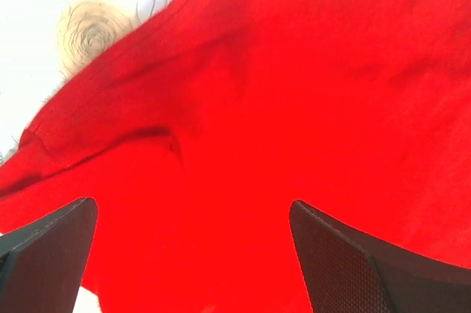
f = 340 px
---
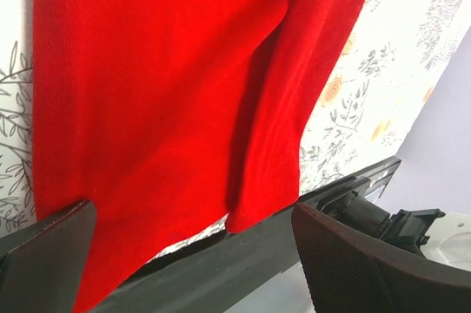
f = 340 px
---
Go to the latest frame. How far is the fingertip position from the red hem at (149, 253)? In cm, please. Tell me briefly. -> The fingertips are 6.3 cm from the red hem at (149, 253).
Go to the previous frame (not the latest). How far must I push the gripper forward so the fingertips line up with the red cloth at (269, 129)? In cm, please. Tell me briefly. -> Something like 5.8 cm.
